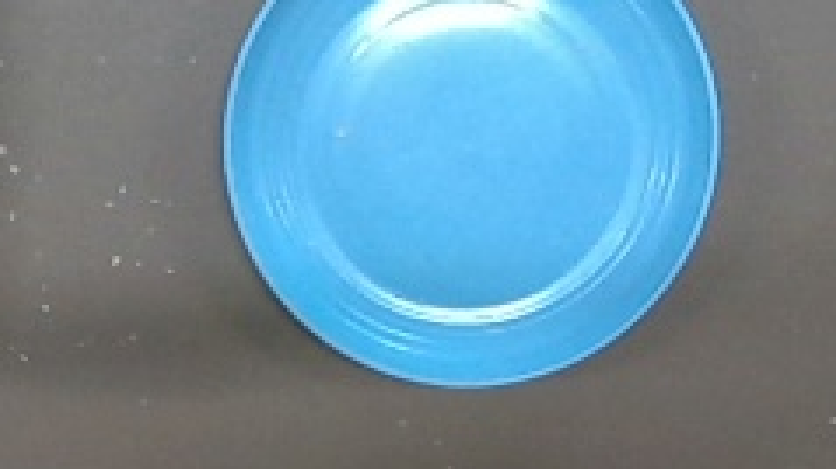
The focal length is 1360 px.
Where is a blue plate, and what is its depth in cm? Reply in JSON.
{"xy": [470, 103], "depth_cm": 55.8}
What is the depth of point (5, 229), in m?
0.572
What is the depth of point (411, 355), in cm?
57.0
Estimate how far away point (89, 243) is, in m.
0.574
